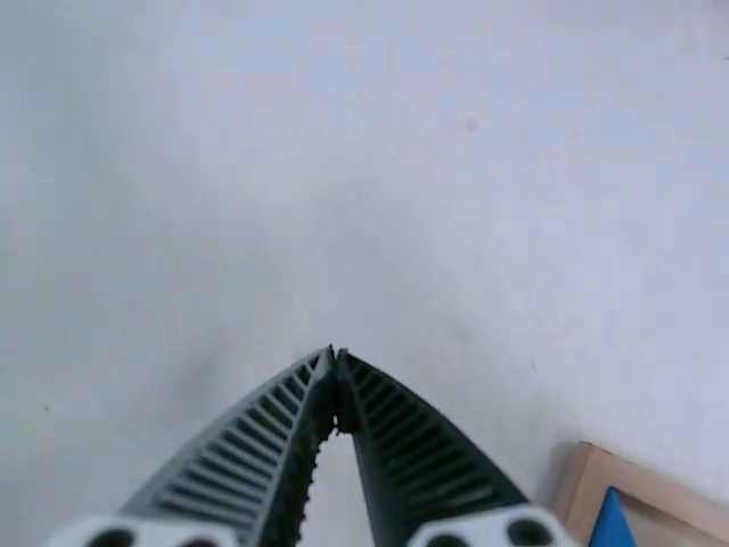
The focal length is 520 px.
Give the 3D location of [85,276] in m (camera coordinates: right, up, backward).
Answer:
(-0.076, -0.003, -0.149)

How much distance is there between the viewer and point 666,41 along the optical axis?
0.181 m

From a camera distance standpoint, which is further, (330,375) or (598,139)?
(598,139)

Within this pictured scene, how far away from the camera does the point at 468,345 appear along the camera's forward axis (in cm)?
15.8

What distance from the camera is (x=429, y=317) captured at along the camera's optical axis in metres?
0.158

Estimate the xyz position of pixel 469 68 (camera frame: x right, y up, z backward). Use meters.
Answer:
(0.039, 0.065, -0.171)

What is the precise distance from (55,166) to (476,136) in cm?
12.9

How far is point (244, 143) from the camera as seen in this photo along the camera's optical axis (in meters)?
0.160

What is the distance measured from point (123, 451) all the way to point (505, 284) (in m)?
0.122

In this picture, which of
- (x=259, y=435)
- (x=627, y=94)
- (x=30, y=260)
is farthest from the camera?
(x=627, y=94)

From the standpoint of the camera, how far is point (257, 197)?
15.8 centimetres

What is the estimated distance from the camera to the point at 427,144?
166 mm

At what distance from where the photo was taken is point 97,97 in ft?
0.513

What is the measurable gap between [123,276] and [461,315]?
101 mm

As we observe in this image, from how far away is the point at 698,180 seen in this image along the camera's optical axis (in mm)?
175

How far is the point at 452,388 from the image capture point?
0.156 m

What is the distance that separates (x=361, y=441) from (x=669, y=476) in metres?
0.115

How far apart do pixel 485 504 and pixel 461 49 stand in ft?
0.466

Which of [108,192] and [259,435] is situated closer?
[259,435]

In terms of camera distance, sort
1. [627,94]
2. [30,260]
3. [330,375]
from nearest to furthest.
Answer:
[330,375] < [30,260] < [627,94]

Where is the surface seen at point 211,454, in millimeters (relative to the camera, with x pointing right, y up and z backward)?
(-25, -33, -93)

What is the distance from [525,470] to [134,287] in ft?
0.416

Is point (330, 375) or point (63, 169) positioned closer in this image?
point (330, 375)
